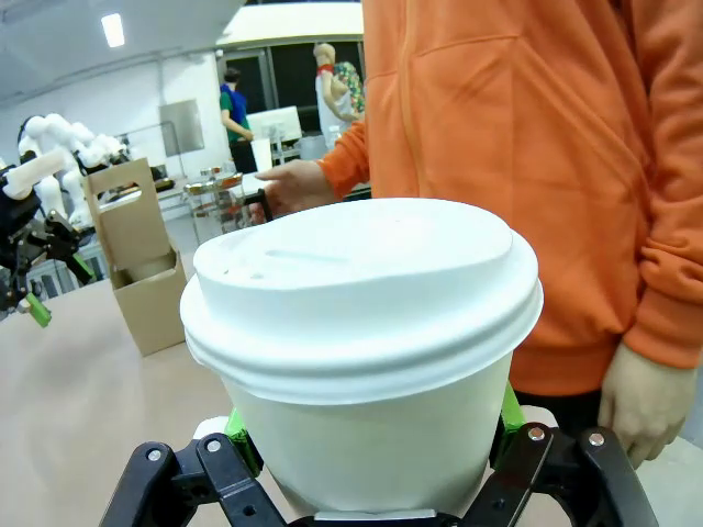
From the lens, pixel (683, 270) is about 0.183 meters away.
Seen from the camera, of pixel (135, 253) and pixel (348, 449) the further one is pixel (135, 253).
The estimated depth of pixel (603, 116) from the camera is 0.210 meters.
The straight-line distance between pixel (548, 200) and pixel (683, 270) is 0.102 meters.
